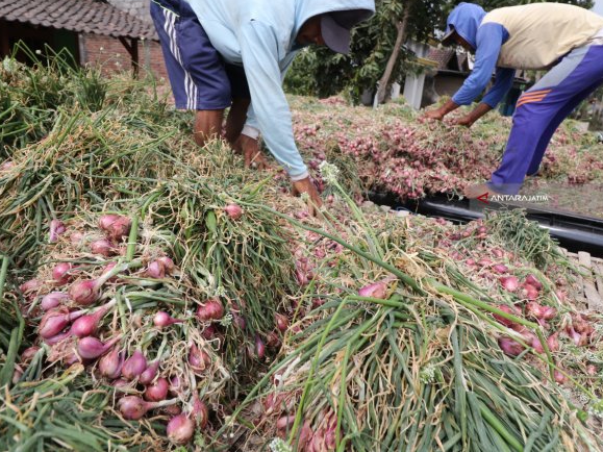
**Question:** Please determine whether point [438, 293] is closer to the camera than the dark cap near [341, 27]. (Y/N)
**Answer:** Y.

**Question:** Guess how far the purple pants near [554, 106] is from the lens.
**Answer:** The purple pants near [554, 106] sits about 2.49 m away.

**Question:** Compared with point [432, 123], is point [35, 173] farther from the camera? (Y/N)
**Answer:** N.

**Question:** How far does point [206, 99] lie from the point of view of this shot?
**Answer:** That's 1.88 m.

